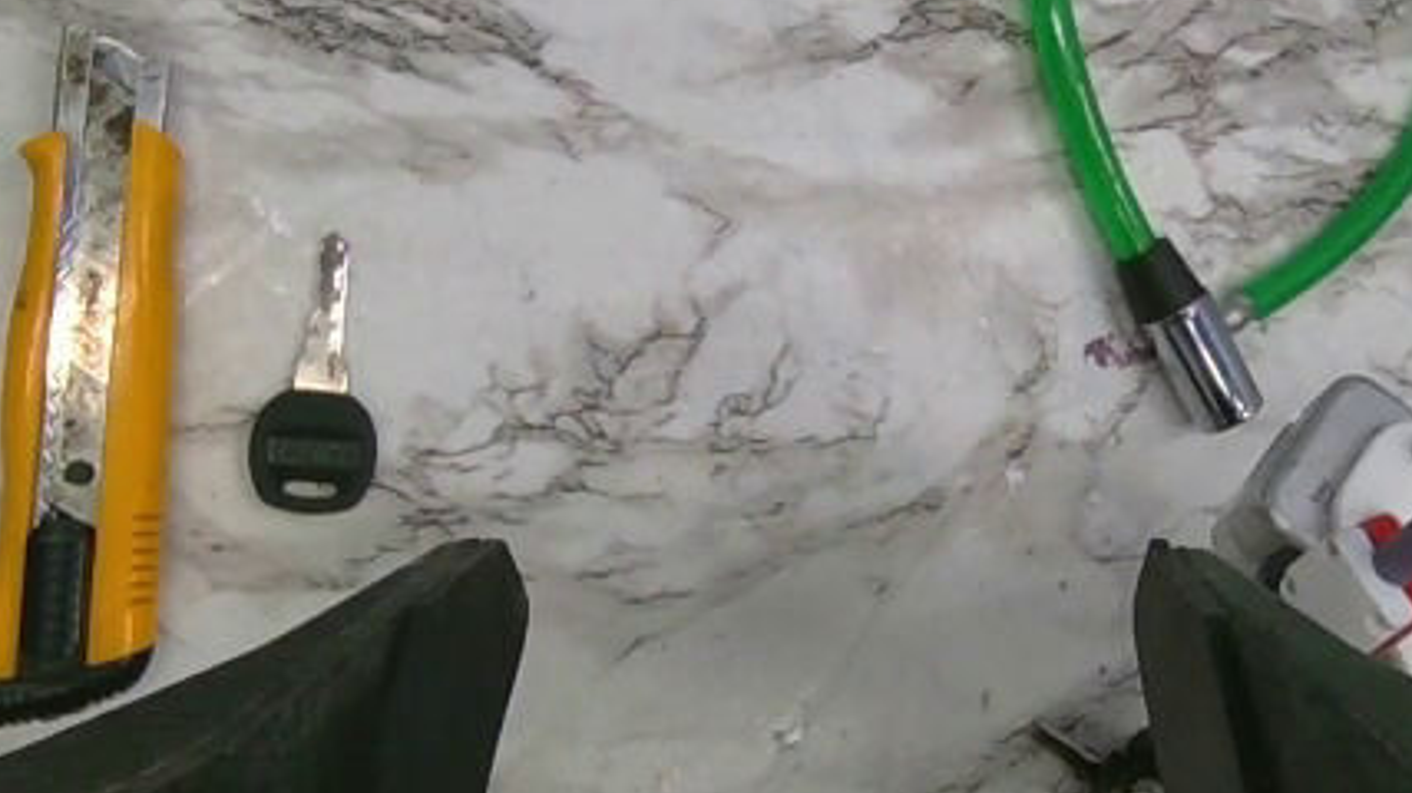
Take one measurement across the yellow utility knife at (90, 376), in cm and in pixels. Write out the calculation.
Actual size ≈ 13.8 cm
Edge pixels: (29, 718), (148, 61)
Apparent size = √((148 - 29)² + (718 - 61)²) = 668 px
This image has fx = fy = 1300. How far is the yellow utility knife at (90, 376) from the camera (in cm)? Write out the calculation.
Depth = focal length · actual size / apparent size = 1300 · 13.8 / 668 = 26.9 cm
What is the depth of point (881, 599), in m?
0.355
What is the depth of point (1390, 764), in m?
0.083
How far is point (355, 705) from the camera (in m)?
0.104
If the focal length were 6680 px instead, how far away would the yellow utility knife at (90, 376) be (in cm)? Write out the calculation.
Depth = focal length · actual size / apparent size = 6680 · 13.8 / 668 = 138.0 cm
